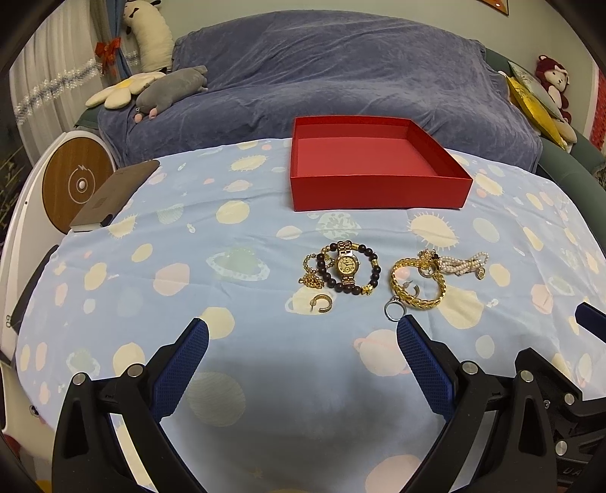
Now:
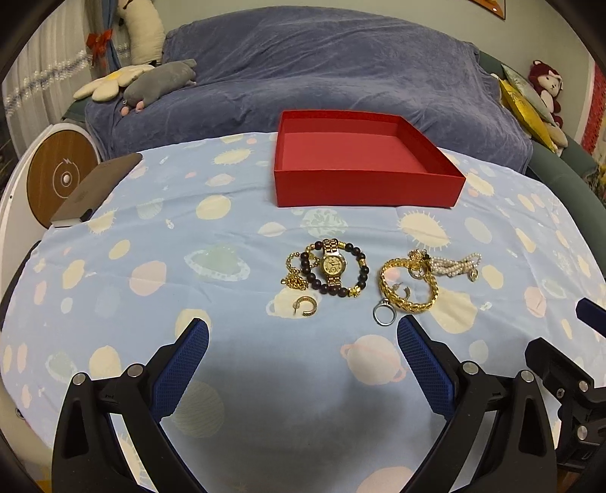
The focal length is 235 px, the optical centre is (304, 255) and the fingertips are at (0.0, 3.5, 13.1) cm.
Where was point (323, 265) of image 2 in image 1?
[338, 265]
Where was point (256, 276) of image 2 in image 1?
[276, 276]
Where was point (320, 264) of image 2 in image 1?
[335, 264]
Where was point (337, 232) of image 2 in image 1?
[351, 234]
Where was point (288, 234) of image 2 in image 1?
[304, 236]
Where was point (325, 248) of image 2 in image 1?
[339, 249]
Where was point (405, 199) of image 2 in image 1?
[415, 201]
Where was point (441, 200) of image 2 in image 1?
[449, 201]
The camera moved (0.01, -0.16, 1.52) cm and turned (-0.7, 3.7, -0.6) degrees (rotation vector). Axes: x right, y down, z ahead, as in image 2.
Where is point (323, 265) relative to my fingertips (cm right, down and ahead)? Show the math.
In image 1: (338, 265)
Lens distortion: small
Without the rotation = (338, 265) rotated by (0.7, -3.7, 0.6) degrees = (323, 262)
Parallax in y = 262 - 265 = -3 px, too small to triangulate
Estimated depth ≈ 19.9 cm
Right of the camera = (x - centre x) · depth / focal length = (323 - 304) · 19.9 / 235 = 1.6 cm
Down from the camera = (y - centre y) · depth / focal length = (265 - 255) · 19.9 / 235 = 0.8 cm
Offset = (right, down, depth) - fingertips = (1.6, 0.8, 19.9) - (0.0, 3.5, 13.1) = (1.6, -2.7, 6.8) cm
Would the fingertips close on that exact spot? no
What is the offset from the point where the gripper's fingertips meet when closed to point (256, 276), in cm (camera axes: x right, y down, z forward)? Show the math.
In image 1: (276, 276)
Lens distortion: small
Without the rotation = (276, 276) rotated by (0.7, -3.7, 0.6) degrees = (260, 273)
Parallax in x = 260 - 256 = 4 px, too small to triangulate
Estimated depth ≈ 20.6 cm
Right of the camera = (x - centre x) · depth / focal length = (256 - 304) · 20.6 / 235 = -4.2 cm
Down from the camera = (y - centre y) · depth / focal length = (276 - 255) · 20.6 / 235 = 1.8 cm
Offset = (right, down, depth) - fingertips = (-4.2, 1.8, 20.6) - (0.0, 3.5, 13.1) = (-4.2, -1.7, 7.5) cm
Would the fingertips close on that exact spot? no
